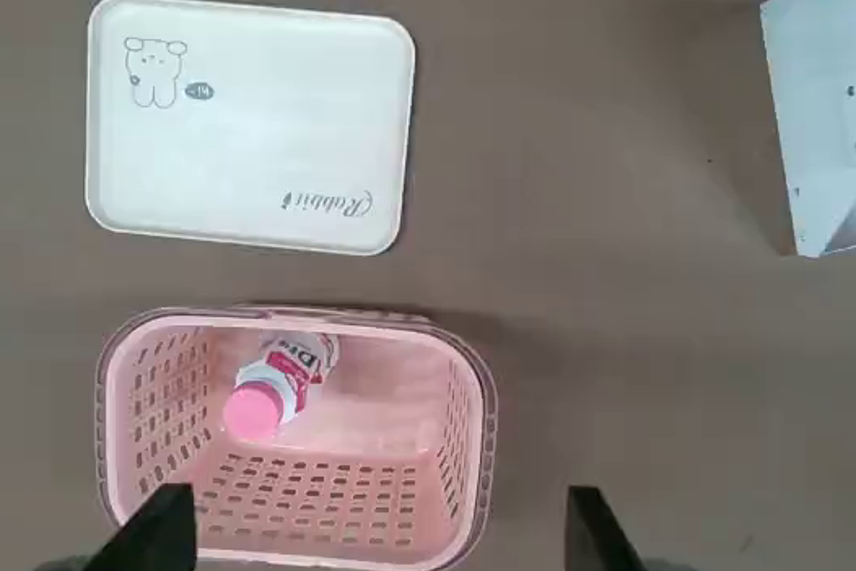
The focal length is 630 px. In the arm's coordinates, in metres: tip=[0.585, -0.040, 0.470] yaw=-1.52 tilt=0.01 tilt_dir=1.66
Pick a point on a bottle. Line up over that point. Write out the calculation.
Bottle: at (293, 361)
Going straight down, the gripper lands at: (424, 281)
Error right in the picture: about -0.100 m
Error up in the picture: about -0.049 m
Picture right, in the arm's axes = (cos(yaw), sin(yaw)) = (cos(-1.52), sin(-1.52)) = (0.051, -0.999)
Picture up, in the arm's axes = (-sin(yaw), cos(yaw)) = (0.999, 0.051)
Move = error right * picture right + error up * picture up = -0.100 * (0.051, -0.999) + (-0.049) * (0.999, 0.051) = (-0.054, 0.097) m
New position = tip + move = (0.585, -0.040) + (-0.054, 0.097) = (0.531, 0.057) m
Length of the move = sqrt((-0.054)^2 + 0.097^2) = 0.111 m
Lined up before moving (within 0.02 m)? 0.111 >= 0.02, so no
